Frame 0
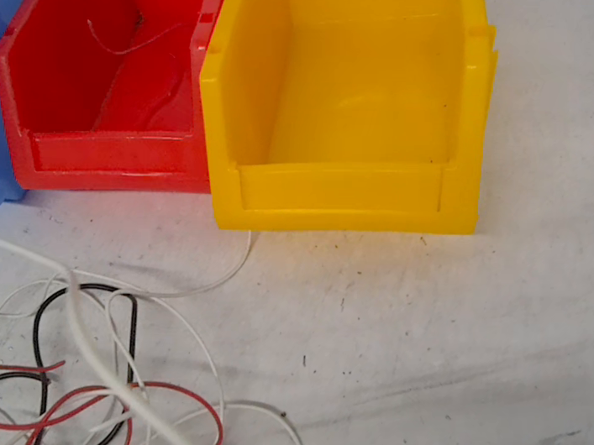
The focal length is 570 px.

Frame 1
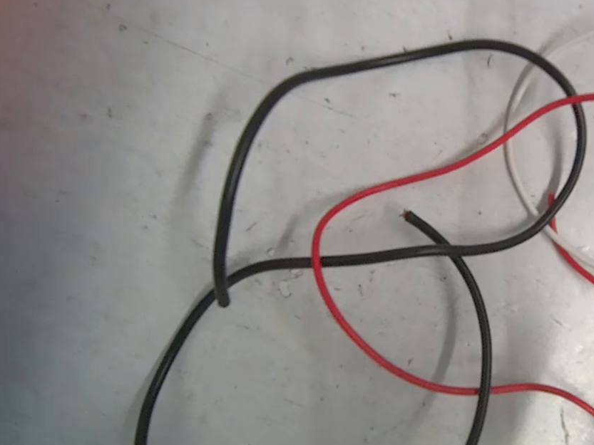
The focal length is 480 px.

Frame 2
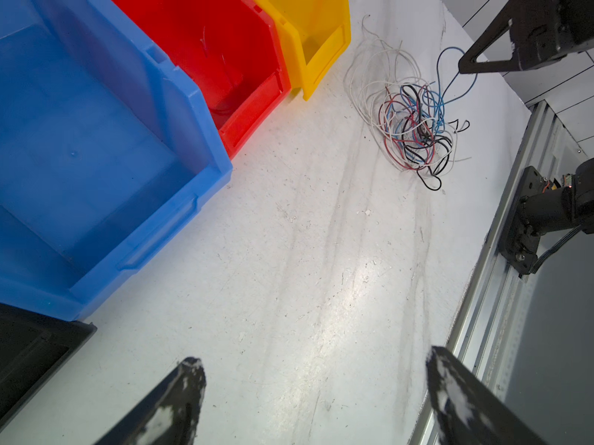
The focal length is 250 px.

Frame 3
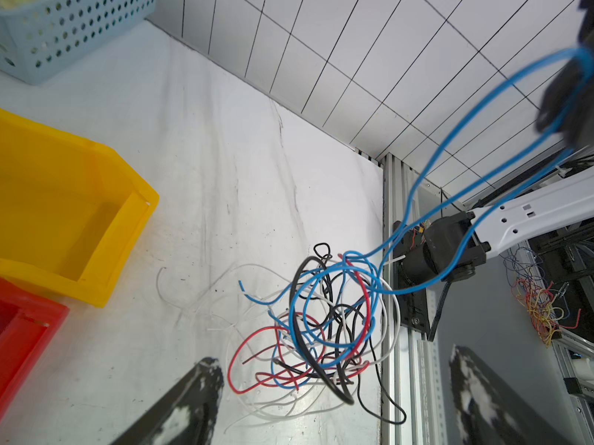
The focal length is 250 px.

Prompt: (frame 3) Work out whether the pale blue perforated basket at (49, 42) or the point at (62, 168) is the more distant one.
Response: the pale blue perforated basket at (49, 42)

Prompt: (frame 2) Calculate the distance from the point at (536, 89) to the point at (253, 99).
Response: 24.8 inches

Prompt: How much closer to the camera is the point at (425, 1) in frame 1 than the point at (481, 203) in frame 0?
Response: 6.4 inches

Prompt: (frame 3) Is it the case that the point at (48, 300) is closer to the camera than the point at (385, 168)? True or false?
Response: true

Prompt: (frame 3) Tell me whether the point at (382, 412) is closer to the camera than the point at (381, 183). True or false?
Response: true

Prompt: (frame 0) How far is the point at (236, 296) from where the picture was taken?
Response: 11.1 inches

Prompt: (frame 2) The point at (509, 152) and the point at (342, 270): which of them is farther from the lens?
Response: the point at (509, 152)

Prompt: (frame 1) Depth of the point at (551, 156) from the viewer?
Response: 4.7 inches

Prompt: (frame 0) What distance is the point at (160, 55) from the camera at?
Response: 15.7 inches

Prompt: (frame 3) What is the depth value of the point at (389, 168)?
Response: 22.8 inches

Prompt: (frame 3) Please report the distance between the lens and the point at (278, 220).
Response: 15.2 inches

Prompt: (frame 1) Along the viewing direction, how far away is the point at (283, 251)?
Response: 5.2 inches

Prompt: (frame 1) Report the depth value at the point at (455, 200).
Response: 4.9 inches

